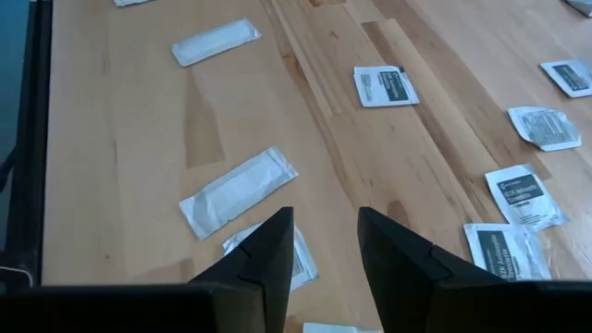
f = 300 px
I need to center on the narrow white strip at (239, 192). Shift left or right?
left

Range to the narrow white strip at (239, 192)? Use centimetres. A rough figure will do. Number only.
23

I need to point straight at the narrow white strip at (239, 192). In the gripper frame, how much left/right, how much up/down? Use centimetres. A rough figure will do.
6 to the left, 4 down

